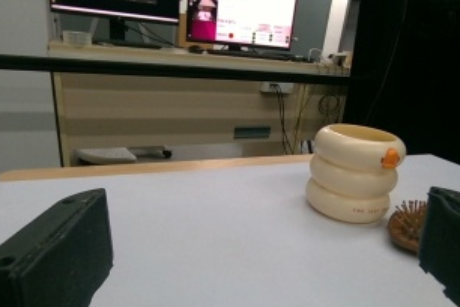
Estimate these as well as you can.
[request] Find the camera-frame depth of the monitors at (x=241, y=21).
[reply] 178.6 centimeters
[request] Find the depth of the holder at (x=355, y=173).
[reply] 35.8 centimeters
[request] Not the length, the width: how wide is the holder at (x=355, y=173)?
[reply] 9.7 centimeters
